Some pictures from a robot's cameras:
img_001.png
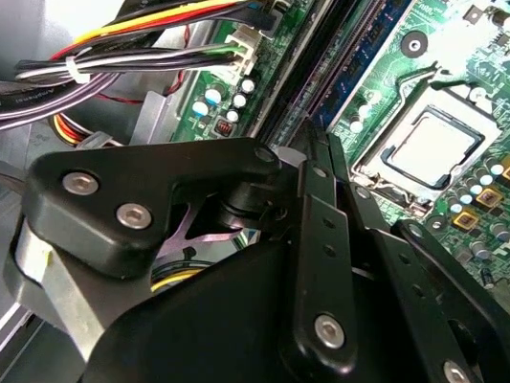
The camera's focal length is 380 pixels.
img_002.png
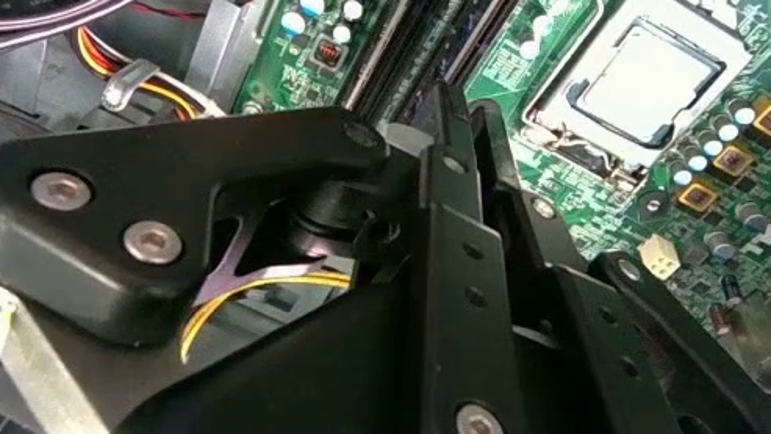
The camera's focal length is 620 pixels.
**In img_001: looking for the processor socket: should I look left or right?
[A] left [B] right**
B

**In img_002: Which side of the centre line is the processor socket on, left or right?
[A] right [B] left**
A

